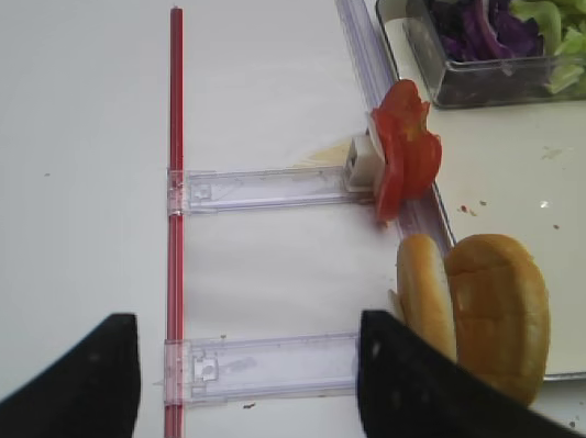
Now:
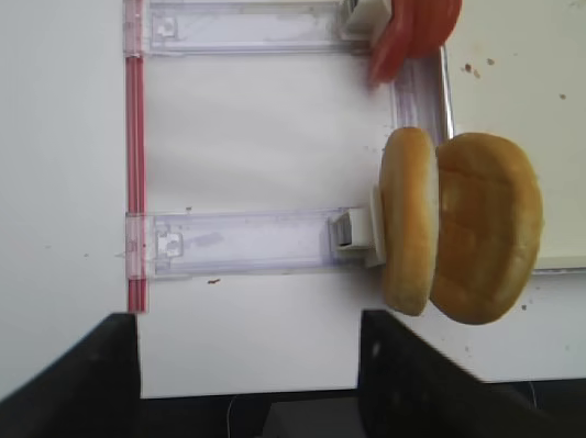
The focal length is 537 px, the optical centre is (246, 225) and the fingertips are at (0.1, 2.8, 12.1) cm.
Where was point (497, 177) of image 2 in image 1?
[497, 261]
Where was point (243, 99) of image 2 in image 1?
[269, 242]
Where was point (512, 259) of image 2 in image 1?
[527, 328]
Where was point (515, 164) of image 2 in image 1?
[509, 247]
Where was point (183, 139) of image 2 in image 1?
[217, 277]
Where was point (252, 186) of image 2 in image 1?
[281, 313]
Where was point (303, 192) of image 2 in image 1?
[327, 317]
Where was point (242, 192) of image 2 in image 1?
[272, 320]
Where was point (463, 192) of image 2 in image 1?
[473, 288]
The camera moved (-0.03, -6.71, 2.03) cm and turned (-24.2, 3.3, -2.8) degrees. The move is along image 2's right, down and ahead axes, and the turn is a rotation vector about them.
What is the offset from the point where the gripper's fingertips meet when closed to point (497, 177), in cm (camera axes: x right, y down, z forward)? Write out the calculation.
Match in image 1: (497, 261)
Lens distortion: small
With the camera's turn undone = (497, 261) rotated by (24.2, -3.3, 2.8) degrees = (477, 40)
Parallax in y = 40 - 177 = -137 px
Pixels from centre = 40 - 225 = -185 px
Depth = (focal length * move down - pixels from centre * move ahead) / parallax = (537 * (-6.71) - (-185) * 2.03) / (-137) = (-3603.27 - (-375.55)) / (-137) = -3227.72 / (-137) = 23.6 cm
Right of the camera = (x - centre x) * depth / focal length = (497 - 246) * 23.6 / 537 = 11.0 cm
Down from the camera = (y - centre y) * depth / focal length = (177 - 225) * 23.6 / 537 = -2.1 cm
From the fingertips = (right, down, depth) - fingertips = (11.0, -2.1, 23.6) - (0.1, 2.8, 12.1) = (10.9, -4.9, 11.5) cm
Between the fingers? no
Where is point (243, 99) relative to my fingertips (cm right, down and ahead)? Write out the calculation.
Match in image 1: (269, 242)
Lens distortion: small
With the camera's turn undone = (269, 242) rotated by (24.2, -3.3, 2.8) degrees = (243, 4)
Parallax in y = 4 - 99 = -95 px
Pixels from centre = 4 - 225 = -221 px
Depth = (focal length * move down - pixels from centre * move ahead) / parallax = (537 * (-6.71) - (-221) * 2.03) / (-95) = (-3603.27 - (-448.63)) / (-95) = -3154.64 / (-95) = 33.2 cm
Right of the camera = (x - centre x) * depth / focal length = (243 - 246) * 33.2 / 537 = -0.2 cm
Down from the camera = (y - centre y) * depth / focal length = (99 - 225) * 33.2 / 537 = -7.8 cm
From the fingertips = (right, down, depth) - fingertips = (-0.2, -7.8, 33.2) - (0.1, 2.8, 12.1) = (-0.3, -10.6, 21.1) cm
Between the fingers? no
